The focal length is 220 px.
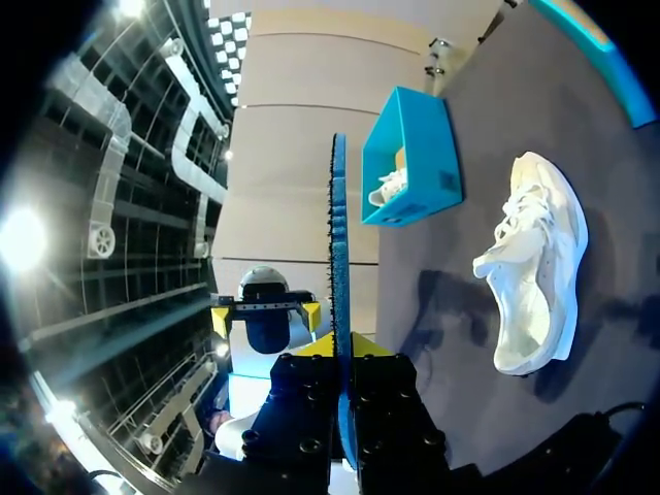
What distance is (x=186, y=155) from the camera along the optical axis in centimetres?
411.5

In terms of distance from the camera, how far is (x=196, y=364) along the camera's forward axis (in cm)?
496.5

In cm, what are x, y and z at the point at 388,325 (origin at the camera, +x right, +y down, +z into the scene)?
(17.5, 28.8, 82.9)

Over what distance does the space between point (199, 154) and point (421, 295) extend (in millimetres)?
6666

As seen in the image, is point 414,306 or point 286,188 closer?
point 414,306

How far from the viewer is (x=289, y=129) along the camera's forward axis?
5.445 ft

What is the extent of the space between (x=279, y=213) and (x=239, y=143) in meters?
0.79

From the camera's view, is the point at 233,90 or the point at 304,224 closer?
the point at 304,224

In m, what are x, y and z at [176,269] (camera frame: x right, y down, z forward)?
(-4.733, 0.452, 4.783)

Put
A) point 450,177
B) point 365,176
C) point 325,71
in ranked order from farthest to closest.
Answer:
point 325,71 → point 365,176 → point 450,177

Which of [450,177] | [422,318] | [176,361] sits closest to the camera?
[450,177]

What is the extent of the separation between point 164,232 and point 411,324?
6.00 meters

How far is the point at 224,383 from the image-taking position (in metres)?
5.52

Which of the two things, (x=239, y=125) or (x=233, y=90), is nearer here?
(x=239, y=125)

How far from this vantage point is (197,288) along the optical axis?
18.894 ft

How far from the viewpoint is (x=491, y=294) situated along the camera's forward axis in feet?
1.07

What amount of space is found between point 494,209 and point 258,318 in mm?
438

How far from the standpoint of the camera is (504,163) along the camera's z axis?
0.28 meters

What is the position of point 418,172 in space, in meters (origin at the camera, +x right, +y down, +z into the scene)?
(0.147, -0.163, 0.398)

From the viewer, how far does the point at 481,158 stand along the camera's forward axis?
345 mm

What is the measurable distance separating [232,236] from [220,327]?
1.67 m

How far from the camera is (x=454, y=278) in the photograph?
1.463ft

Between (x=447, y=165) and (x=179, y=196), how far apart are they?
6.42 meters
